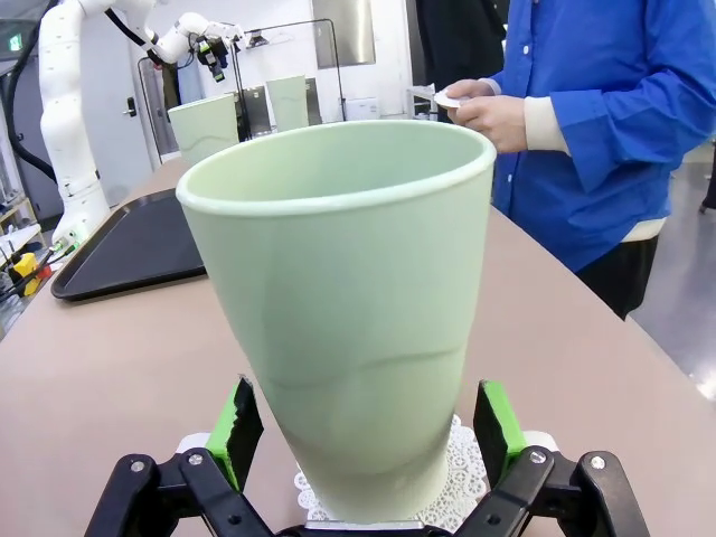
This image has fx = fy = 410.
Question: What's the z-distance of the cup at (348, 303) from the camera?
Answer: 2.9 inches from the camera.

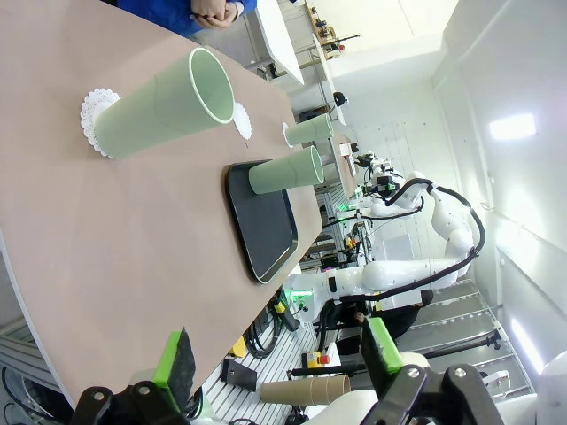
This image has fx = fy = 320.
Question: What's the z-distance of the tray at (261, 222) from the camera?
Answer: 29.3 inches from the camera.

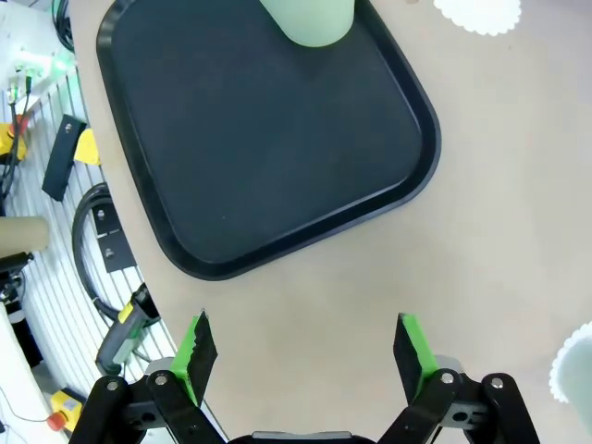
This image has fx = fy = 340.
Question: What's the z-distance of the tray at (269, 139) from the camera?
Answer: 10.7 inches from the camera.

